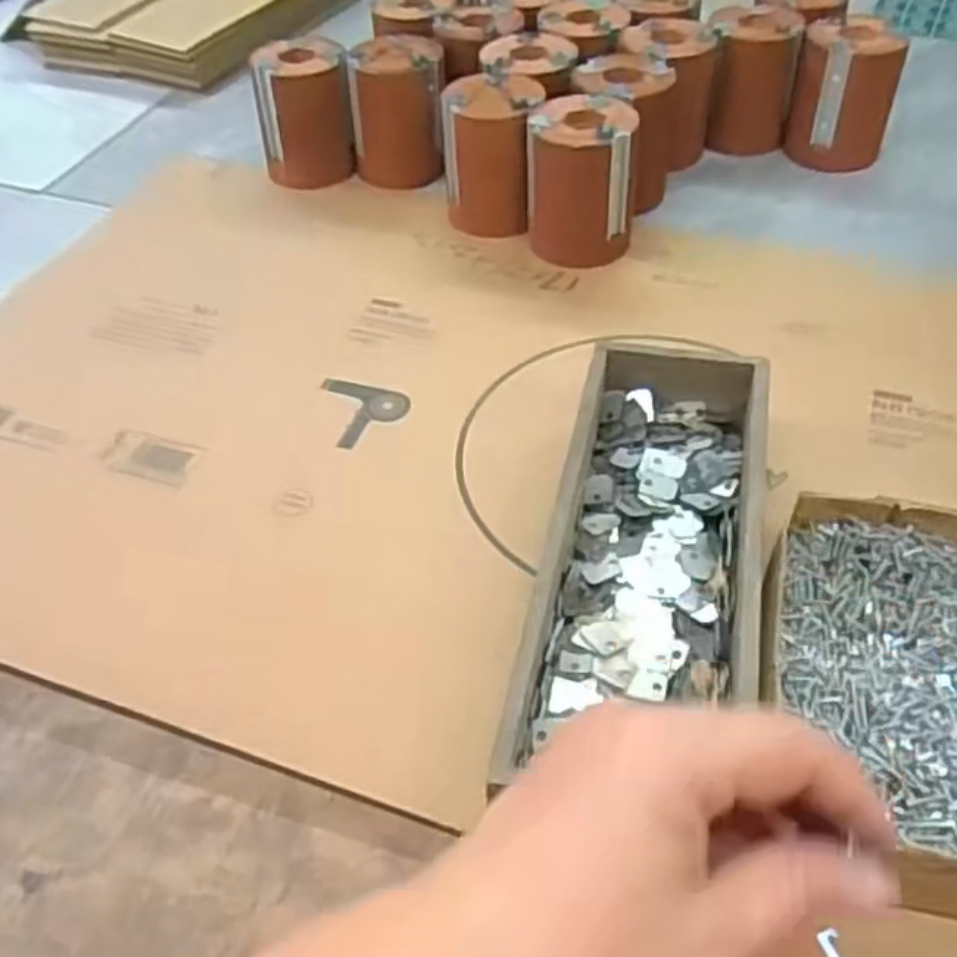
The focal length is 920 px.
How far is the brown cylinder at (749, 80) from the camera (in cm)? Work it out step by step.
Endpoints: (755, 6), (753, 155)
True size ≈ 12.7 cm
Size in pixels = √((755 - 753)² + (155 - 6)²) = 149 px
Depth = focal length × true size / size in pixels = 920 × 12.7 / 149 = 78.4 cm
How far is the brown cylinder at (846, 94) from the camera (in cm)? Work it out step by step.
Endpoints: (862, 14), (822, 172)
True size ≈ 13.5 cm
Size in pixels = √((862 - 822)² + (172 - 14)²) = 163 px
Depth = focal length × true size / size in pixels = 920 × 13.5 / 163 = 76.2 cm
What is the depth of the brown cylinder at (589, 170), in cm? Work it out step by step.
Endpoints: (583, 94), (583, 268)
True size ≈ 13.0 cm
Size in pixels = 268 - 94 = 174 px
Depth = focal length × true size / size in pixels = 920 × 13.0 / 174 = 68.7 cm
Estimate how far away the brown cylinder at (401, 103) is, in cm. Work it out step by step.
Endpoints: (397, 34), (397, 190)
True size ≈ 13.3 cm
Size in pixels = 190 - 34 = 156 px
Depth = focal length × true size / size in pixels = 920 × 13.3 / 156 = 78.4 cm
